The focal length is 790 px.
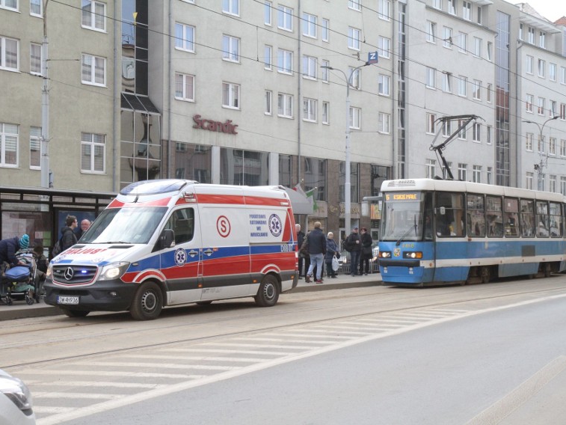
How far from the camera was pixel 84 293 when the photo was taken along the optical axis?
13753mm

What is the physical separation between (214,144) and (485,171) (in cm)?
2937

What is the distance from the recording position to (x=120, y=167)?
3699 centimetres

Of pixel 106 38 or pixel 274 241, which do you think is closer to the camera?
pixel 274 241

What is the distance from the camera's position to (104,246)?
14.3 meters

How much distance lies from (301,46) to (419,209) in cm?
2460

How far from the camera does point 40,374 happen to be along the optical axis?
27.8 feet

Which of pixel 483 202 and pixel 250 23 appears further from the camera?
pixel 250 23

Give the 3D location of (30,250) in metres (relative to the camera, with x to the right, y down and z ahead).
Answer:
(-5.40, 0.81, 16.84)

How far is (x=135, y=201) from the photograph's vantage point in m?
15.1

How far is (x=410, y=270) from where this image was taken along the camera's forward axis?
23.5 metres

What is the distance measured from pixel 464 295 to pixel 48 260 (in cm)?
1059

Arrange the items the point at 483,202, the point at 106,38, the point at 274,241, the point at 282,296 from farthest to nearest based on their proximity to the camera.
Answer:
the point at 106,38 > the point at 483,202 > the point at 282,296 > the point at 274,241

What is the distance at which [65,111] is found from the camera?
34330 mm

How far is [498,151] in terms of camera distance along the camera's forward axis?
64463mm

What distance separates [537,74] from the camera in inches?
2696

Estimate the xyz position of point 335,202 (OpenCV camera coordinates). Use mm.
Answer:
(3199, -617, 48223)

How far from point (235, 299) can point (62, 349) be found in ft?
30.3

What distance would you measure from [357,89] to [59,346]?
41.1 metres

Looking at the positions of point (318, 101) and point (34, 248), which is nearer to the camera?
point (34, 248)

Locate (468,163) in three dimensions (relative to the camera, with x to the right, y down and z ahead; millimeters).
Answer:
(14229, -3758, 60552)

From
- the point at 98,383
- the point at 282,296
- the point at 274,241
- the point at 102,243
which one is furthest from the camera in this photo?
the point at 282,296

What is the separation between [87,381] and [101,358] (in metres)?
1.63
